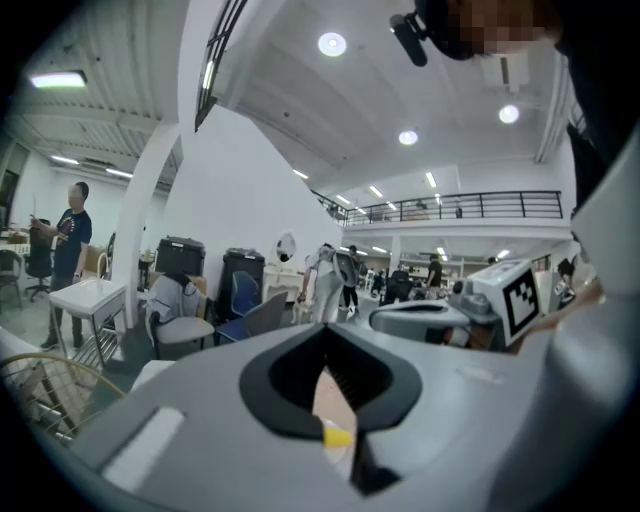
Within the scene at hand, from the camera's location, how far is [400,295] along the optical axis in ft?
8.416

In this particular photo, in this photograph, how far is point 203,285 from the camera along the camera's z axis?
4.663ft

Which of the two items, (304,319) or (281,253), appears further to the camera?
(281,253)

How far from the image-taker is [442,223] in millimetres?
3734

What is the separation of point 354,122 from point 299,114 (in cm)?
207.0

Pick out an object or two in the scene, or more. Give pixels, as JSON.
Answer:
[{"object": "corn cob", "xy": [338, 436]}]

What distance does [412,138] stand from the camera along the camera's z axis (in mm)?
3353

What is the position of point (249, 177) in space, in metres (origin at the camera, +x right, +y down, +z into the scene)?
(-1.317, -1.363, 2.501)

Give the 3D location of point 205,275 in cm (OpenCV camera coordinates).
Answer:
(-186.3, 40.6, 209.1)

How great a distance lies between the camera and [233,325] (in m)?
1.123

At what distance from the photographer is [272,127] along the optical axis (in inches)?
197.43

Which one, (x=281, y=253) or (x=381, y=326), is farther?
(x=281, y=253)

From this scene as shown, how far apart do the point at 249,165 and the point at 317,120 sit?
4188 mm

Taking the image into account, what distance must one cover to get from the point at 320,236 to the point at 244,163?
92.88 inches

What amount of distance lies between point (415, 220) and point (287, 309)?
4795 mm

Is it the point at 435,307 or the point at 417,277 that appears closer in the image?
the point at 435,307

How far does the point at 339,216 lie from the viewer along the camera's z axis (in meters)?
6.911

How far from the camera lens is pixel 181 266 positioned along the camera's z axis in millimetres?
1361
